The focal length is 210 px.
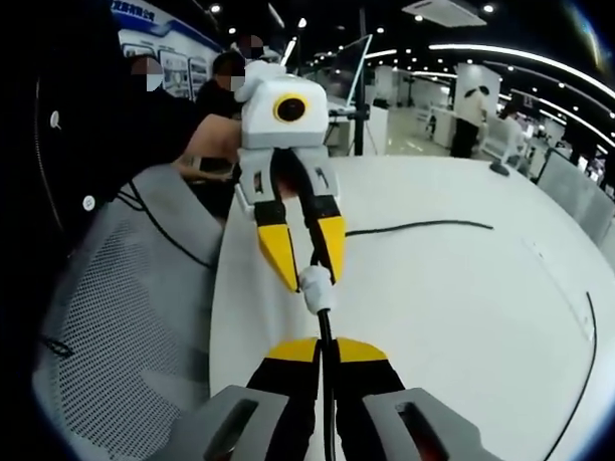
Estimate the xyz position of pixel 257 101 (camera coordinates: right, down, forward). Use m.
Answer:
(-0.040, -0.100, 0.140)

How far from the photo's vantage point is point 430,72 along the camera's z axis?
144.38 inches

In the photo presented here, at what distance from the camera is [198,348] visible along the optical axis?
0.20 meters

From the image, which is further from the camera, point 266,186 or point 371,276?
point 371,276

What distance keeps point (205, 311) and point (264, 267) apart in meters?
0.10

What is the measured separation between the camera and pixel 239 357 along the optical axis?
18.2 cm

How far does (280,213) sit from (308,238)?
0.17 meters

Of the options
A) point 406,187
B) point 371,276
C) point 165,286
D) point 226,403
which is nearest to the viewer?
point 226,403

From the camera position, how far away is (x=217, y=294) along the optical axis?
0.25m

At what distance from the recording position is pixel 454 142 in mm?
2674

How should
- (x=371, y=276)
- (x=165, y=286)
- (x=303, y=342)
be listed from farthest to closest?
(x=371, y=276), (x=165, y=286), (x=303, y=342)

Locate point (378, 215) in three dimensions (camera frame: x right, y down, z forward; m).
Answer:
(0.125, -0.027, 0.361)

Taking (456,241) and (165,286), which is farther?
(456,241)

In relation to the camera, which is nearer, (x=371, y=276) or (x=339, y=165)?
(x=371, y=276)

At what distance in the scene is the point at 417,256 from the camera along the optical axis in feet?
0.91

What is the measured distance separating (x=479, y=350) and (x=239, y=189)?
0.30 metres

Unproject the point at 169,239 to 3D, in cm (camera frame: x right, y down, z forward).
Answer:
(-18.2, 1.1, 23.8)

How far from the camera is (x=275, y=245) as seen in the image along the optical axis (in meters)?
0.15

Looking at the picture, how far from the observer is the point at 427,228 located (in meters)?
0.33

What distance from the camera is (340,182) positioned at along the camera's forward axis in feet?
1.54

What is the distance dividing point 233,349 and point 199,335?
57mm

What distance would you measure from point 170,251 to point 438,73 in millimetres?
6324

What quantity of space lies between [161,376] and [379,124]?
212.3 centimetres
